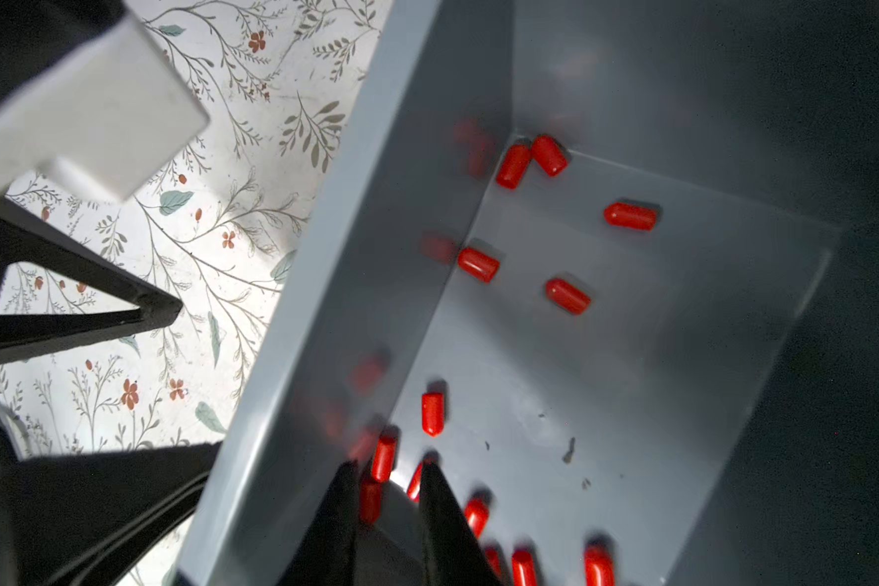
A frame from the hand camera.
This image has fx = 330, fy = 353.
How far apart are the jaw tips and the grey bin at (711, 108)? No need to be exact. 0.15 m
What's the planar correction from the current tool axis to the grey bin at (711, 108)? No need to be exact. 0.10 m to the right, 0.09 m up
